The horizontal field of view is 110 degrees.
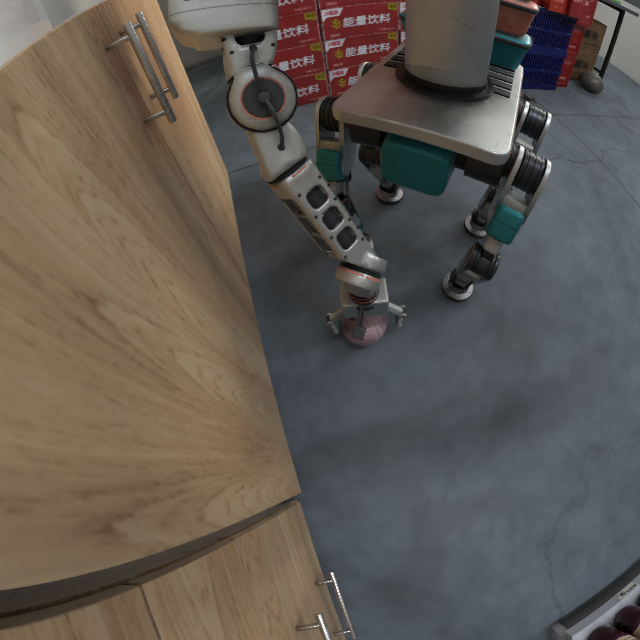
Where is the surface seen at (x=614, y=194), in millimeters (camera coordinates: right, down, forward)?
(1342, -572, 1016)

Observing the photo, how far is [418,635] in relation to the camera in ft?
1.776

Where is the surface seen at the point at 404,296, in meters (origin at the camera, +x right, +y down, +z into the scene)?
(0.242, -0.067, 0.931)

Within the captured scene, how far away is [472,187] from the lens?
108.2 cm

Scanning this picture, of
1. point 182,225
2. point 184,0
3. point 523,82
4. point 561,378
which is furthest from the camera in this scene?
point 523,82

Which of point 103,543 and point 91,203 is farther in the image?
point 91,203

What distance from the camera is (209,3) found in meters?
0.262

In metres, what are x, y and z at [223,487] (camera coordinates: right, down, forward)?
(-0.102, 0.177, 0.311)

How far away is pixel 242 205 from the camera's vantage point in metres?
1.162

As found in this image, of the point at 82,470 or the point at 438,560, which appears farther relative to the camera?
the point at 438,560

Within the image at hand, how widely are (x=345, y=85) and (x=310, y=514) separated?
1791 mm

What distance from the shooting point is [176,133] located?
52.9cm

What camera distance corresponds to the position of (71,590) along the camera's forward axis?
0.113 m

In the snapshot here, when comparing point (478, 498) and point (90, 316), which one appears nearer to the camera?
point (90, 316)

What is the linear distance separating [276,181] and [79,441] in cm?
41.2

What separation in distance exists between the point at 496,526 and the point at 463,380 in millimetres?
403

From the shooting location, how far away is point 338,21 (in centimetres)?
105.7

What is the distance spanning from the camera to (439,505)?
2.262ft

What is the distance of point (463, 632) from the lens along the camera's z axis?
0.523m

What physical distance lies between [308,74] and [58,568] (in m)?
1.748

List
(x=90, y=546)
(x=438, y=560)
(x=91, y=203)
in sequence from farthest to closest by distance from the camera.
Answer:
(x=438, y=560)
(x=91, y=203)
(x=90, y=546)

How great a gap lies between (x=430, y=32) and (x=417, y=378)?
2.522 ft

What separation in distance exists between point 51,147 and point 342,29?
5.049 feet
